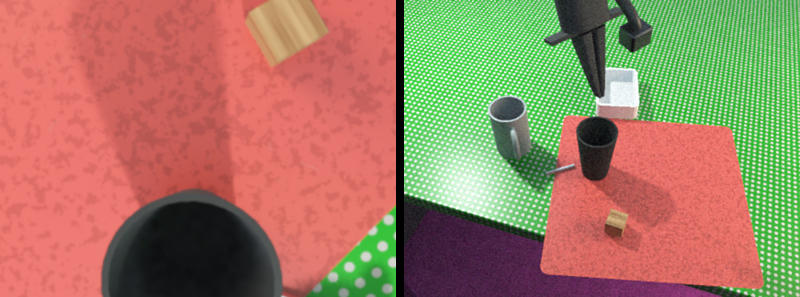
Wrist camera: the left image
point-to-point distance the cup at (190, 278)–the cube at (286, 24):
14.4 centimetres
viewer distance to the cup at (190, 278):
29.9 centimetres
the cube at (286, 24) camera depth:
28.1 centimetres
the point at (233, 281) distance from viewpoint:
27.1 centimetres
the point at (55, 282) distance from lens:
31.7 centimetres
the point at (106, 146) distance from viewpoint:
31.4 centimetres
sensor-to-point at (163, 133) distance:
31.3 centimetres
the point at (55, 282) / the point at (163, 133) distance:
10.9 centimetres
